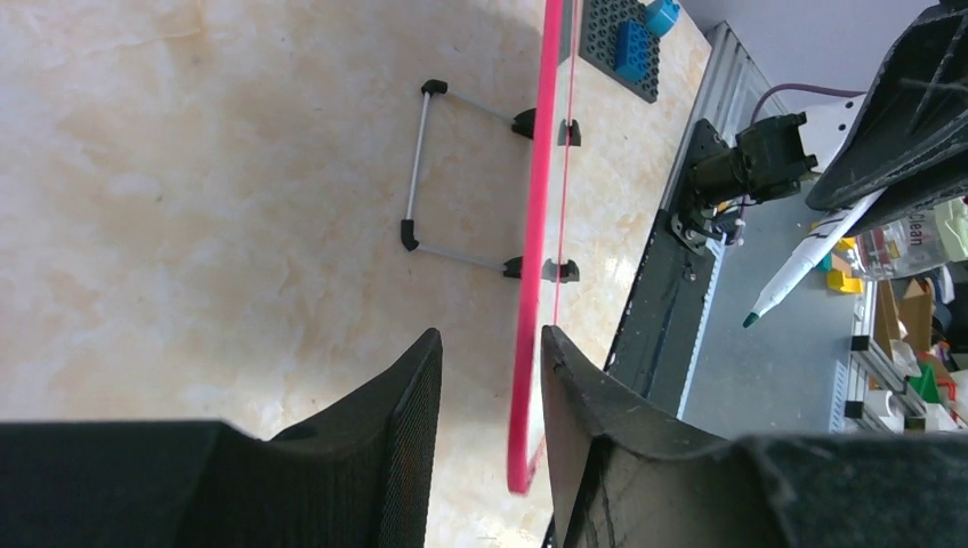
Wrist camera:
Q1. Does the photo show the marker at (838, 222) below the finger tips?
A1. No.

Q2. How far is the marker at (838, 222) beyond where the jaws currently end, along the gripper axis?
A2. I'd say 0.060 metres.

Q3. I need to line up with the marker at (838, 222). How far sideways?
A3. Should be 0.138 metres to the right.

